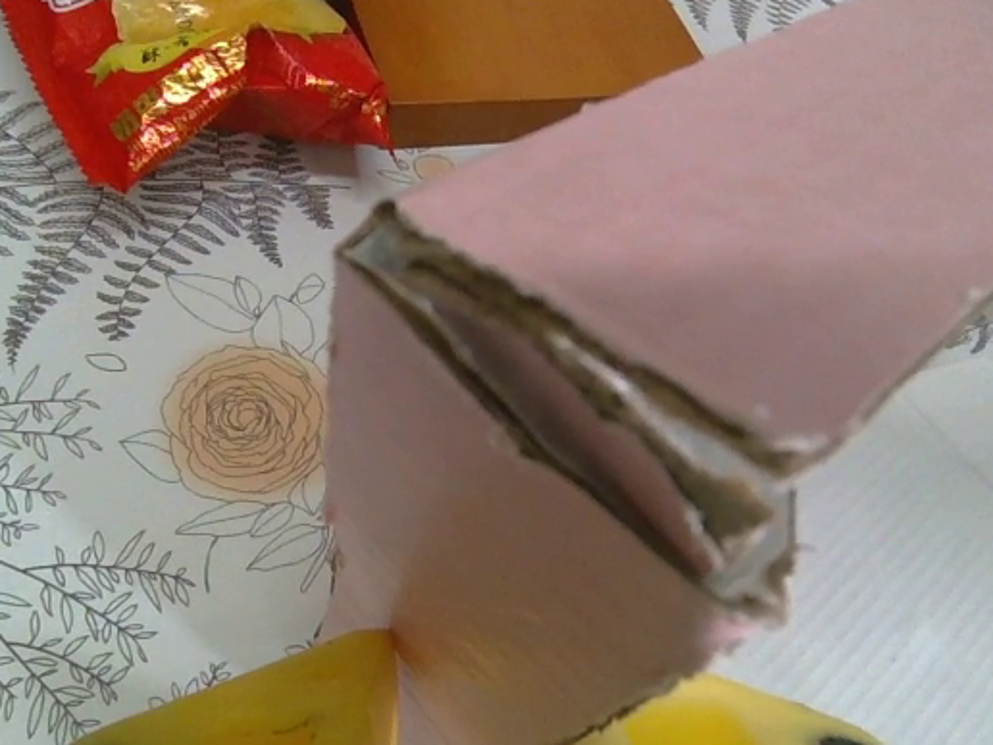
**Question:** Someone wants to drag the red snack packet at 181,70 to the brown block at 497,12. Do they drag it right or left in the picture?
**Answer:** right

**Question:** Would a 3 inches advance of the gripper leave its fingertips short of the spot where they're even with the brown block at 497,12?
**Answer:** Yep.

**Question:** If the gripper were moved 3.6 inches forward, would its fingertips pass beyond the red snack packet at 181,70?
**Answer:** Nope.

